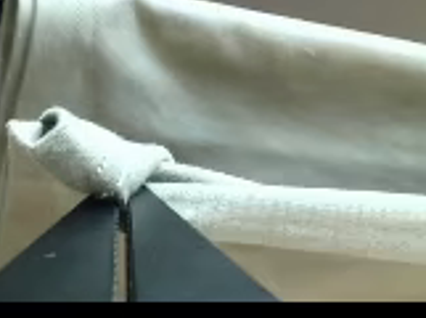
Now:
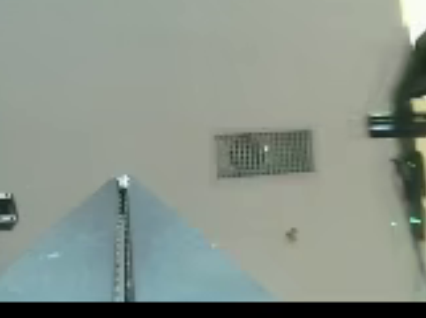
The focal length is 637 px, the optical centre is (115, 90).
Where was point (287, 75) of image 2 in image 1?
out of view
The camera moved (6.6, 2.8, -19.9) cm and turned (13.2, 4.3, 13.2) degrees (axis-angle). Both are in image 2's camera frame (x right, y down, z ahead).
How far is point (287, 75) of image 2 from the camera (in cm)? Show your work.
In image 1: out of view, so can't triangulate
Estimated depth ~ 48.5 cm
